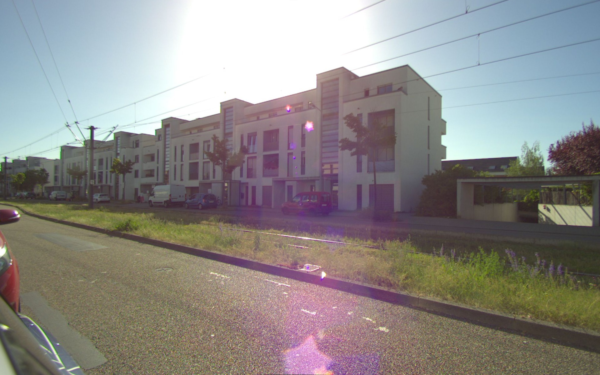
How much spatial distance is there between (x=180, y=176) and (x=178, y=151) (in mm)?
3767

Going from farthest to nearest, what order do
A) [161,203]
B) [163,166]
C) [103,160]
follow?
1. [103,160]
2. [163,166]
3. [161,203]

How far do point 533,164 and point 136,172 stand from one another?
226 ft

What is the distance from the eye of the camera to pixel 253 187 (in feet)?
120

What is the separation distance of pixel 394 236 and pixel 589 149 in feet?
65.9

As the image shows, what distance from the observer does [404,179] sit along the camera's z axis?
2603 cm

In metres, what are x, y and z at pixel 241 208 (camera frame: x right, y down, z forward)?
(-5.61, 2.28, 32.52)

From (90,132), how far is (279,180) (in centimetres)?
1722

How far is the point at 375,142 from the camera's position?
1926 centimetres

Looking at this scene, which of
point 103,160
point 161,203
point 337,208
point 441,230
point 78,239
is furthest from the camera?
point 103,160

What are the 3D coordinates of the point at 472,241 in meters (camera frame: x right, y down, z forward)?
(5.81, 1.74, 10.23)

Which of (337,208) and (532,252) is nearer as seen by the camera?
(532,252)

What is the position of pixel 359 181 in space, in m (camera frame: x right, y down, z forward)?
(5.72, -0.41, 27.85)

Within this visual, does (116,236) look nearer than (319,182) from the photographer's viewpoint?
Yes

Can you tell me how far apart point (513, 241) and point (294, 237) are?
713 centimetres

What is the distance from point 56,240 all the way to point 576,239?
686 inches

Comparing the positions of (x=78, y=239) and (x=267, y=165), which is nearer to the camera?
(x=78, y=239)

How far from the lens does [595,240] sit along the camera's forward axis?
11036mm

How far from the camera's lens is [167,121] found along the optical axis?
49.8m

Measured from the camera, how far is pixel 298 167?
3237 centimetres

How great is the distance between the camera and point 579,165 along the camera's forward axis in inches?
888

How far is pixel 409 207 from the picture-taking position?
26749mm

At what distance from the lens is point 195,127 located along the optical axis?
4730cm
